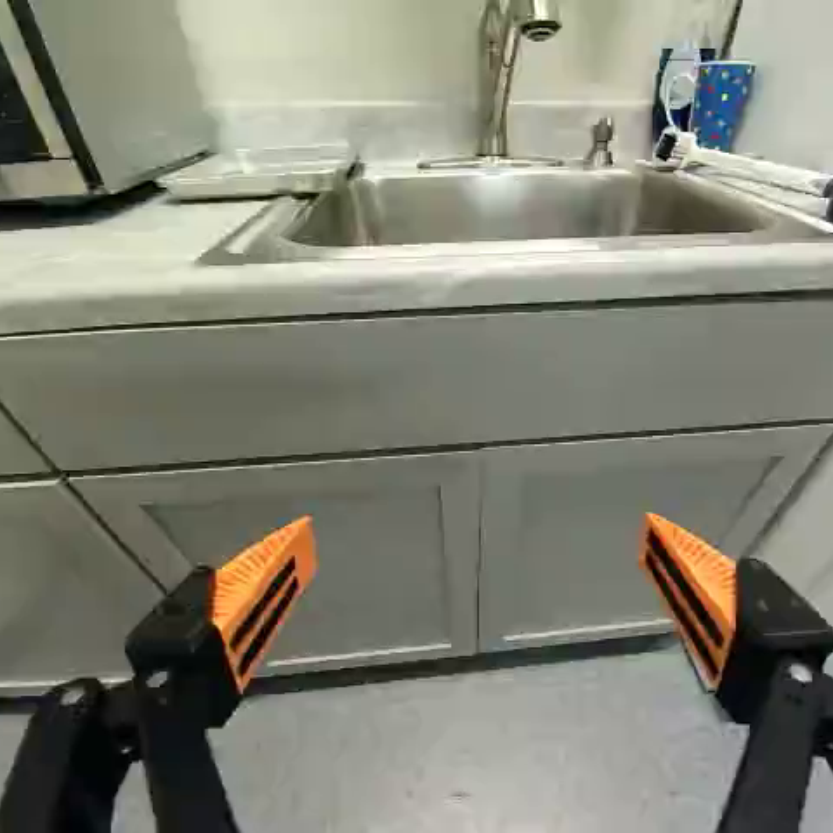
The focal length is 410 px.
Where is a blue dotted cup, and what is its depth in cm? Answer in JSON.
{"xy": [722, 104], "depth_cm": 64.4}
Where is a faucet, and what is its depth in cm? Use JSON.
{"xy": [502, 78], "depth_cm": 65.2}
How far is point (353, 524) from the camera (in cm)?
52.8
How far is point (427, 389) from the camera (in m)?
0.409
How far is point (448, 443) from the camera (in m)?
0.458
